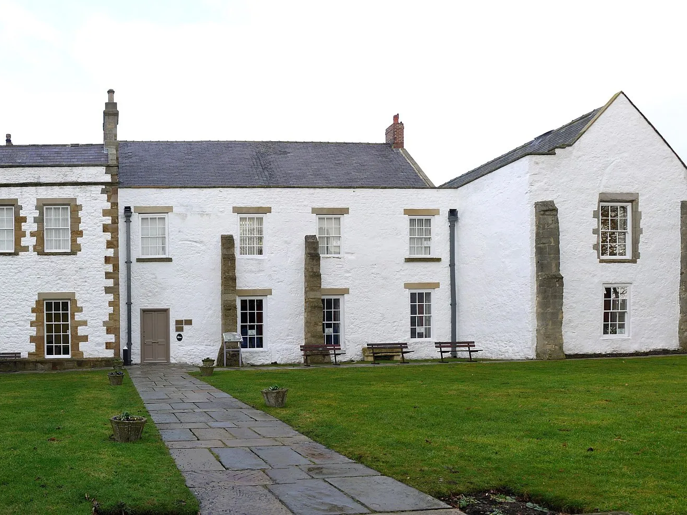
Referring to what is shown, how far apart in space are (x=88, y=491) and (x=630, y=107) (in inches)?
900

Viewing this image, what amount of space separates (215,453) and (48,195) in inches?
719

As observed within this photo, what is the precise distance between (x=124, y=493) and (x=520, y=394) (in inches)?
370

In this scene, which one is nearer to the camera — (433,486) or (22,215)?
(433,486)

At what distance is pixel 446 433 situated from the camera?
32.0 feet

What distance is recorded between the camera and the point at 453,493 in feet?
22.0

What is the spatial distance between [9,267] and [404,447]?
63.9 ft

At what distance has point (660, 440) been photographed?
9.11 meters

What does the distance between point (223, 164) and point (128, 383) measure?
11923 mm

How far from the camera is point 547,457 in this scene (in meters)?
8.17

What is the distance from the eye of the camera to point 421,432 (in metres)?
9.87

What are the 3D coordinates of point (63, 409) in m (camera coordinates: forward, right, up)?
(12.73, -4.87, -2.64)

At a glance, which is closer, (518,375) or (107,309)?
(518,375)

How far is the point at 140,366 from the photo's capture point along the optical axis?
80.3ft

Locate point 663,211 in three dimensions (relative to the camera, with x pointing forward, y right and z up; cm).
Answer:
(2521, 1078, 155)

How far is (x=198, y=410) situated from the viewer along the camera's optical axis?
1291 cm

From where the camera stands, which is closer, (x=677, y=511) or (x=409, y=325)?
(x=677, y=511)

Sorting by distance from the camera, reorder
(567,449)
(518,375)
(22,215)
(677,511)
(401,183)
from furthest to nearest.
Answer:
(401,183) → (22,215) → (518,375) → (567,449) → (677,511)

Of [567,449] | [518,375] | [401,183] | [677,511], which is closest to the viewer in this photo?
[677,511]

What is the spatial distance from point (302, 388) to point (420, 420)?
5.76 m

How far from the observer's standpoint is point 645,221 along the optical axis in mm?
24992

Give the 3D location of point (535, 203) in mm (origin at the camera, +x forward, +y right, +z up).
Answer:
(23758, 6111, 1719)

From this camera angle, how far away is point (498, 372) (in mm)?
19647
